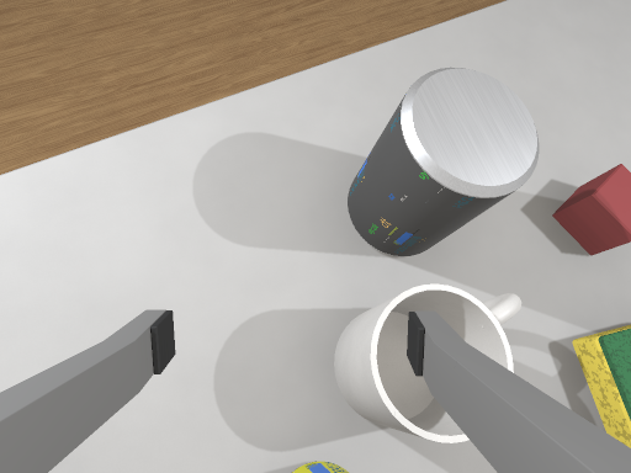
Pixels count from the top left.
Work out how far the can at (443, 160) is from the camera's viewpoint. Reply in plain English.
I'd say 19.6 cm.

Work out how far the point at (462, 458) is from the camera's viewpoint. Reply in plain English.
I'd say 26.1 cm.

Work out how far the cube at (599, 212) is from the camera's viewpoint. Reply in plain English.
I'd say 29.7 cm.

